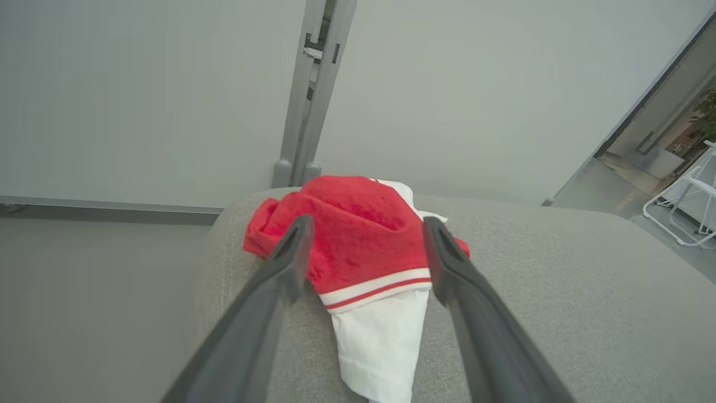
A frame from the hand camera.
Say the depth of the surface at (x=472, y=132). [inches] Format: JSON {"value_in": 25.9}
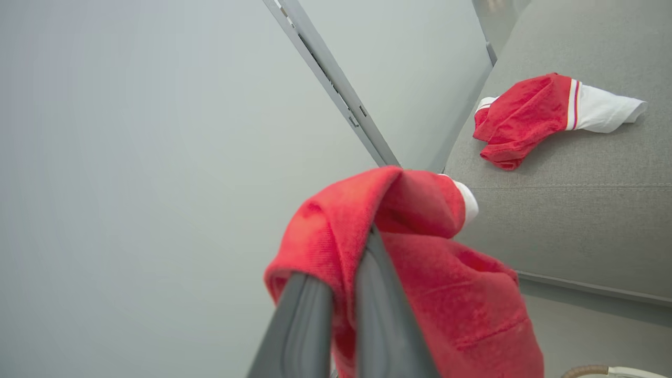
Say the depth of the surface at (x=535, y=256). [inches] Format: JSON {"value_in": 18.1}
